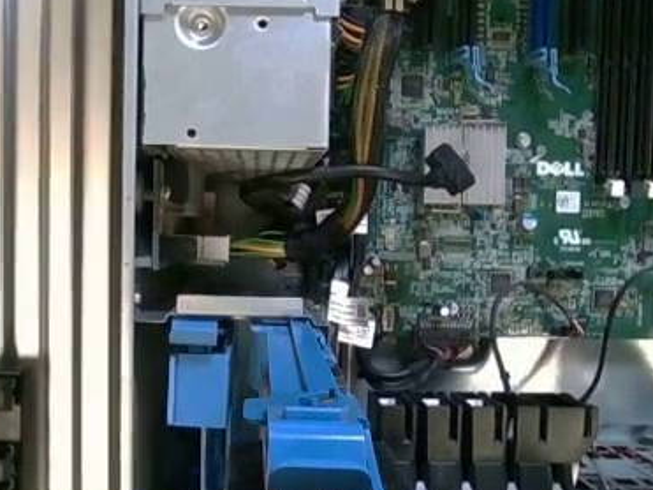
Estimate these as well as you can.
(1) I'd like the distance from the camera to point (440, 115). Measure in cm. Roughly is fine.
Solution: About 39 cm
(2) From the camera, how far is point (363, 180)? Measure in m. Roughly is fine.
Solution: About 0.31 m
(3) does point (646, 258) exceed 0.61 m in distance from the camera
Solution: No
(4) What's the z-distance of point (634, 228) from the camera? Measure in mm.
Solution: About 404 mm
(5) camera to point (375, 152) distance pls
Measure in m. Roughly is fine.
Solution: About 0.31 m
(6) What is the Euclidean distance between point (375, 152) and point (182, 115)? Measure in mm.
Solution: About 103 mm
